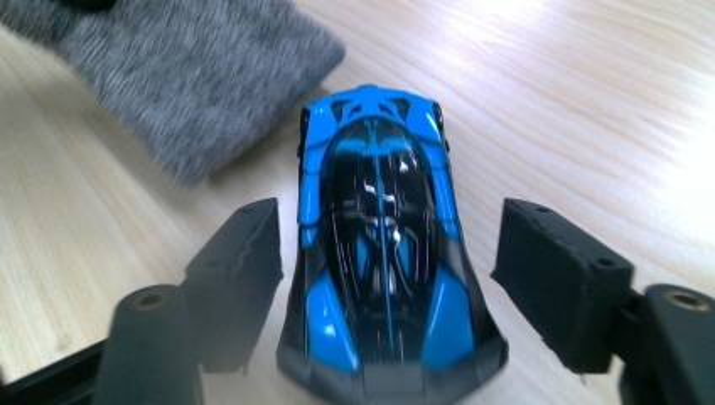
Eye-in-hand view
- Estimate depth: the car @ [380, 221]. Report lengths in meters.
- 0.130 meters.
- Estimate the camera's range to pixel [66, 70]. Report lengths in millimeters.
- 235 millimeters.
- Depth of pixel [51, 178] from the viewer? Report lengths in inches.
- 7.4 inches.
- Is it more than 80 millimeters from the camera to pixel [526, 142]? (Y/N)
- Y.
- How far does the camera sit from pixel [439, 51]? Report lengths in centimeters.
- 23.2 centimeters.
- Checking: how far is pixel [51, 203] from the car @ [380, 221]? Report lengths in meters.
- 0.167 meters.
